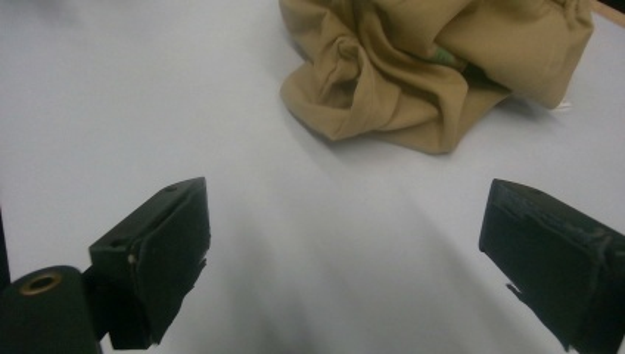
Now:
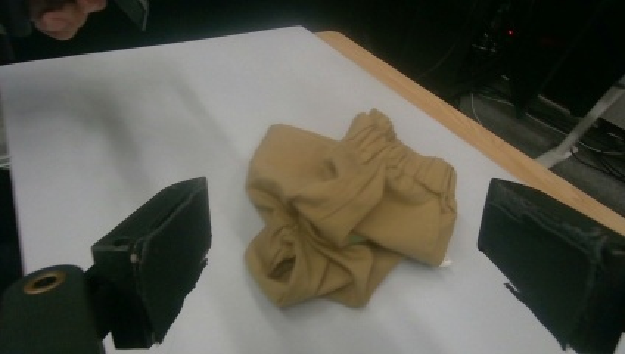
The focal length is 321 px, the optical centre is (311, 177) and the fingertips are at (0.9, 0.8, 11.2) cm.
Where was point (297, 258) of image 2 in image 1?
[362, 71]
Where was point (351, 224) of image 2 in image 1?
[448, 13]
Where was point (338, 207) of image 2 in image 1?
out of view
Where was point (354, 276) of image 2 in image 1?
[442, 103]
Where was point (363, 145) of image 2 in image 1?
out of view
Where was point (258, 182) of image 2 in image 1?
out of view
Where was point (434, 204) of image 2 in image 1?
[556, 17]
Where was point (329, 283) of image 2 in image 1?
[405, 116]
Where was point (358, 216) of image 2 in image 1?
[456, 2]
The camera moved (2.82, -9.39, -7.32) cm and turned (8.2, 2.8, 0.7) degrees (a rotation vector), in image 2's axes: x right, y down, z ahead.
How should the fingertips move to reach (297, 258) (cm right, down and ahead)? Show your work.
In image 1: (362, 71)
Lens distortion: small
With the camera's turn undone = (362, 71) rotated by (-8.2, -2.8, -0.7) degrees = (344, 120)
Disparity in y = 120 − 258 = -138 px
Pixels from centre = 120 − 177 = -57 px
Depth = (focal length × move down − pixels from centre × move ahead) / disparity = (321 × (-9.39) − (-57) × (-7.32)) / (-138) = (-3014.19 − 417.24) / (-138) = -3431.43 / (-138) = 24.9 cm
Right of the camera = (x − centre x) × depth / focal length = (297 − 311) × 24.9 / 321 = -1.1 cm
Down from the camera = (y − centre y) × depth / focal length = (258 − 177) × 24.9 / 321 = 6.3 cm
Offset = (right, down, depth) − fingertips = (-1.1, 6.3, 24.9) − (0.9, 0.8, 11.2) = (-2.0, 5.5, 13.7) cm
Would closing now pinch that exact spot? no
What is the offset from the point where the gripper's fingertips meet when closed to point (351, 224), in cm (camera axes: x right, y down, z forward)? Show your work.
In image 1: (448, 13)
Lens distortion: small
With the camera's turn undone = (448, 13) rotated by (-8.2, -2.8, -0.7) degrees = (421, 68)
Disparity in y = 68 − 224 = -156 px
Pixels from centre = 68 − 177 = -109 px
Depth = (focal length × move down − pixels from centre × move ahead) / disparity = (321 × (-9.39) − (-109) × (-7.32)) / (-156) = (-3014.19 − 797.88) / (-156) = -3812.07 / (-156) = 24.4 cm
Right of the camera = (x − centre x) × depth / focal length = (351 − 311) × 24.4 / 321 = 3.0 cm
Down from the camera = (y − centre y) × depth / focal length = (224 − 177) × 24.4 / 321 = 3.6 cm
Offset = (right, down, depth) − fingertips = (3.0, 3.6, 24.4) − (0.9, 0.8, 11.2) = (2.1, 2.8, 13.2) cm
Would closing now pinch that exact spot? no
